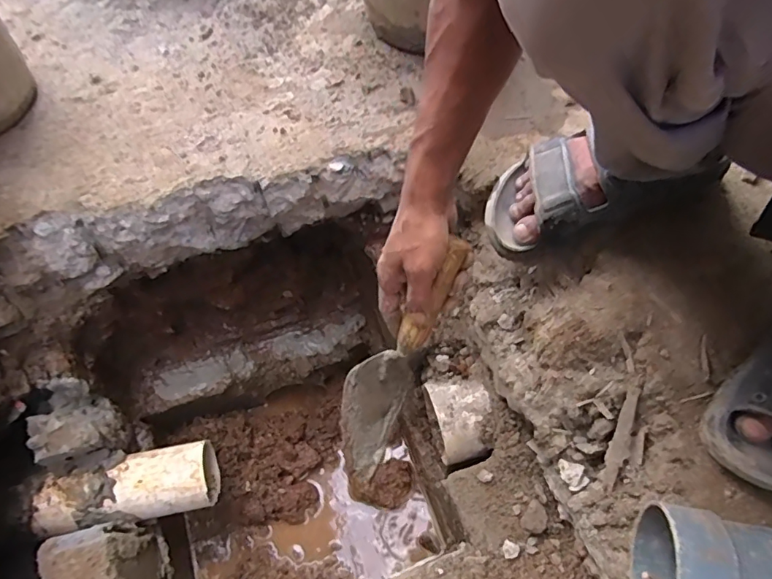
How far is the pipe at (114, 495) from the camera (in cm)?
65.3
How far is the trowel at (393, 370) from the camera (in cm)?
51.9
